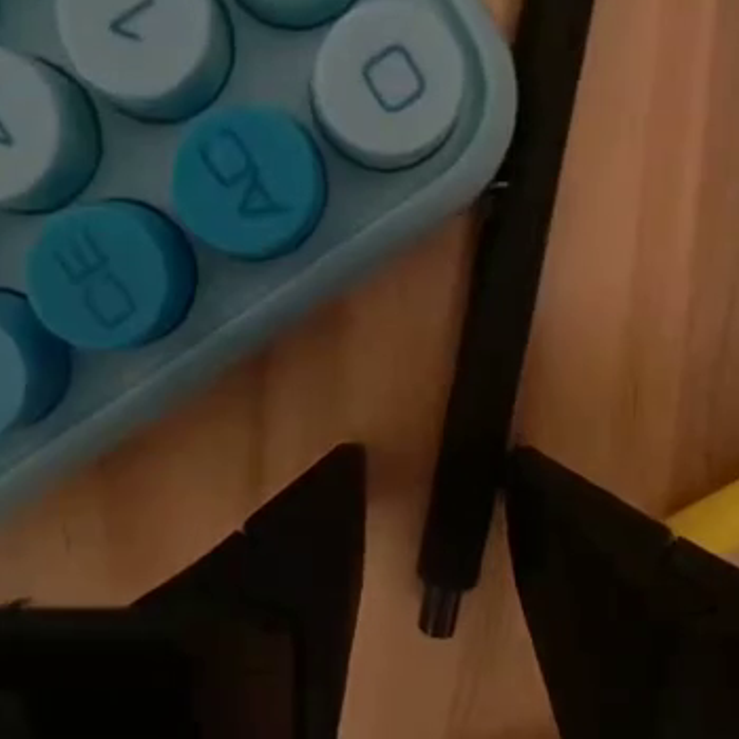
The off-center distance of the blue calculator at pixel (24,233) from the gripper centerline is 5 centimeters left.
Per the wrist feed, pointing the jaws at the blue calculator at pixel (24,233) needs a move up.
